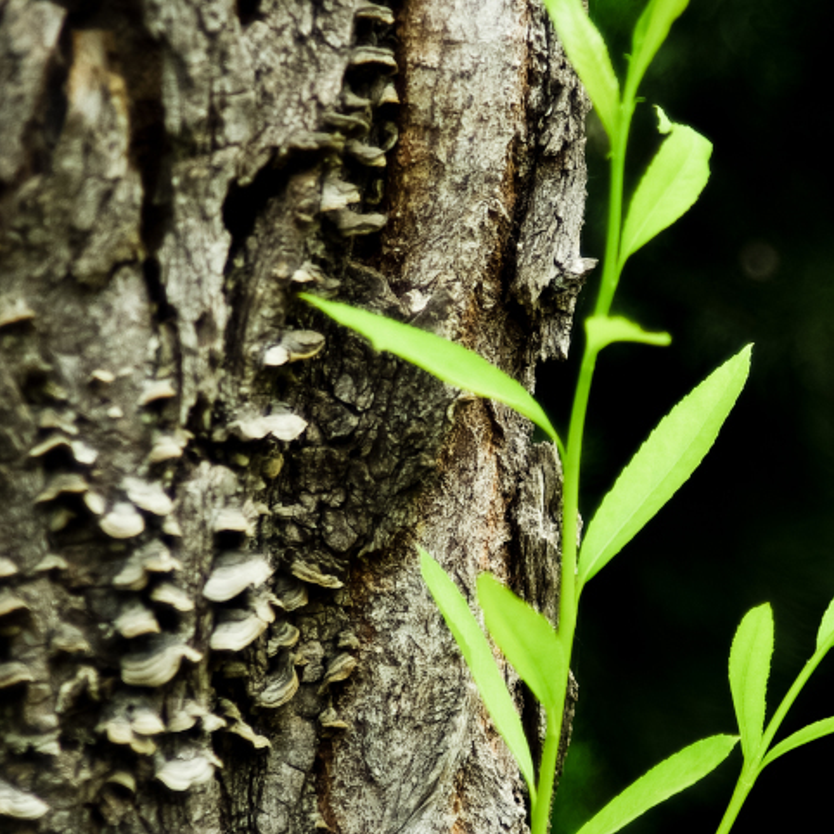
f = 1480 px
Prompt: Longest visible extent of the green leaf near (x=438, y=359)? A rough figure will do. Don't use digits.
Response: Forty-one millimetres

Prompt: I'm wondering how far the green leaf near (x=438, y=359) is from the green sprout near (x=545, y=651). A rough figure will do. Don't use digits.
Response: Forty-six millimetres

